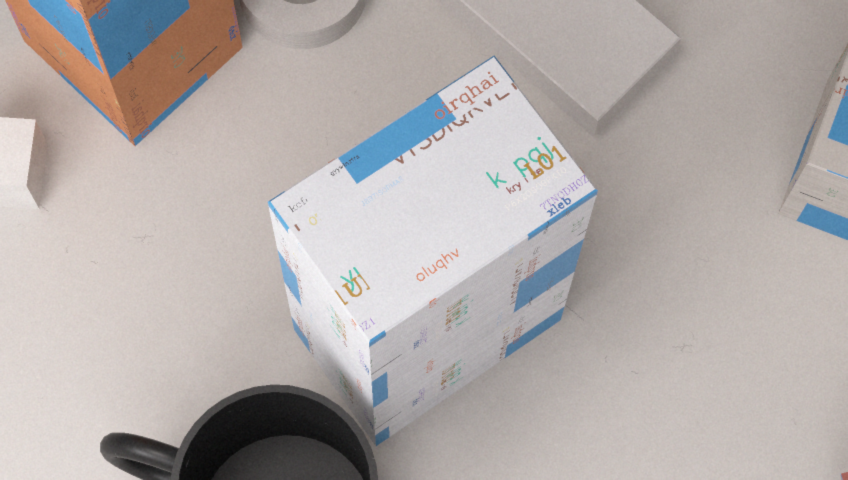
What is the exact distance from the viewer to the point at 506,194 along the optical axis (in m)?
0.680

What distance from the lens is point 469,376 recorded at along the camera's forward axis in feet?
2.703

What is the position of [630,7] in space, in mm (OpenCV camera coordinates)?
(93, -104, 868)

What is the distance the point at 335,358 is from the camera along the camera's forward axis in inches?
30.35

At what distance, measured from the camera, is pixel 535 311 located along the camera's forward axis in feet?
2.605

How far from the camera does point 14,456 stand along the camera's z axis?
2.705 ft

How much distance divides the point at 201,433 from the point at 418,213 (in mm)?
141

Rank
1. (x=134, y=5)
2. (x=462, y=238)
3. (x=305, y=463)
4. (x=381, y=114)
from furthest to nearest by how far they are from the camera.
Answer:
(x=381, y=114)
(x=305, y=463)
(x=134, y=5)
(x=462, y=238)

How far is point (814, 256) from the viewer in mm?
855

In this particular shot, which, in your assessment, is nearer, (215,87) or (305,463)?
(305,463)

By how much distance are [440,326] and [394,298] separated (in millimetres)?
46

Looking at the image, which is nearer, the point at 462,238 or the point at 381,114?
the point at 462,238

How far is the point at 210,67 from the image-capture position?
0.870m

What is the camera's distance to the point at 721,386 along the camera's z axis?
83.7cm

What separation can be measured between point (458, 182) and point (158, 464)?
0.173 metres

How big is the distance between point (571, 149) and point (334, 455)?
6.91 inches

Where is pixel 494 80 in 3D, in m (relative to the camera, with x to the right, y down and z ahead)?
(0.025, -0.057, 0.693)
